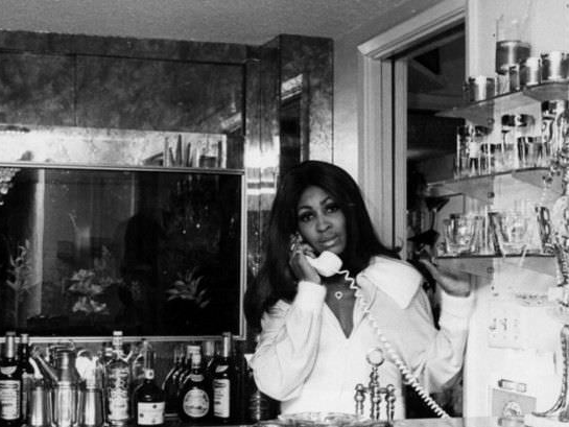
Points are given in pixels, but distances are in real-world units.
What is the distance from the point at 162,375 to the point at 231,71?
1.28 m

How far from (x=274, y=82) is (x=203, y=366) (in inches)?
46.6

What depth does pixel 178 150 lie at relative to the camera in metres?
4.20

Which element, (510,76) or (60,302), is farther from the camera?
(60,302)

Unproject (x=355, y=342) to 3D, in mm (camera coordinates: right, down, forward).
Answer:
(214, 390, 3100)

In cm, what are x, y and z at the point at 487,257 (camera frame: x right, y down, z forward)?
(52, 11, 264)

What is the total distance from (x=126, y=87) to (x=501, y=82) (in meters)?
1.87

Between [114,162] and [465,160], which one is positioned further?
[114,162]

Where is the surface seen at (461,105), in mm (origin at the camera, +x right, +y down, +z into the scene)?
(497, -301, 2897)

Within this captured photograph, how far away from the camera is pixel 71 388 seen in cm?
369

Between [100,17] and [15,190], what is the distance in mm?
744

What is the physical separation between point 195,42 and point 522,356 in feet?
6.81

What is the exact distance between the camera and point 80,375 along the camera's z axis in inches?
155

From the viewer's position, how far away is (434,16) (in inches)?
130

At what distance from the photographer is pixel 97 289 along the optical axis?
404 cm

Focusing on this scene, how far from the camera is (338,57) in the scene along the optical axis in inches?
162

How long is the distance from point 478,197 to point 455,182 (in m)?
0.10

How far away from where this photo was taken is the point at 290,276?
129 inches

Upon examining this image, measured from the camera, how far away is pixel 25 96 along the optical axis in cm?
409

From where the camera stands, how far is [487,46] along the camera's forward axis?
3.02 m

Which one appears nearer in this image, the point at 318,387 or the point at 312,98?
the point at 318,387
